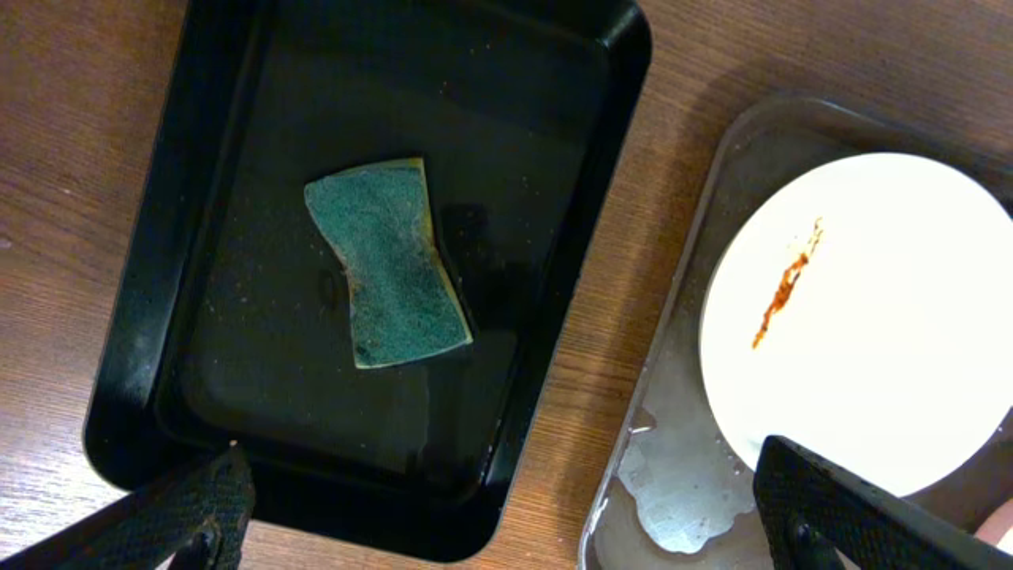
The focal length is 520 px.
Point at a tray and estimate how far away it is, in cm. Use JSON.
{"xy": [328, 86], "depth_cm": 25.2}
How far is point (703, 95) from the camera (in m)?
0.27
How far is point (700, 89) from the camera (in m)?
0.27
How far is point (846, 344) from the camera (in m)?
0.29
